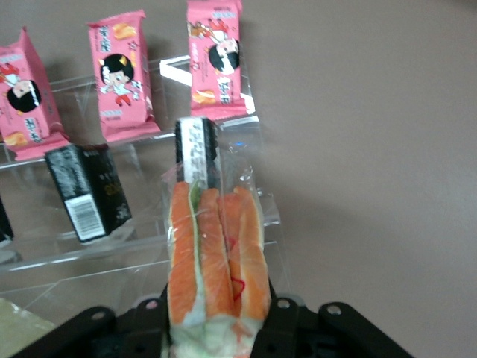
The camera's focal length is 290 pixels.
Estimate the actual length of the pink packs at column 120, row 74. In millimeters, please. Maybe 116 mm.
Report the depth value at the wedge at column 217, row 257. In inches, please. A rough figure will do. 5 in or so.
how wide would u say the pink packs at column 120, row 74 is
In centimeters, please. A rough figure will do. Probably around 5 cm.
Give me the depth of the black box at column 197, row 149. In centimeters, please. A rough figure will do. 21 cm, roughly.
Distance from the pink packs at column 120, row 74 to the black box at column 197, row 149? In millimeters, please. They're about 136 mm apart.
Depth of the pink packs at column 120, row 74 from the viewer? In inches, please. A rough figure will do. Estimated at 11 in.
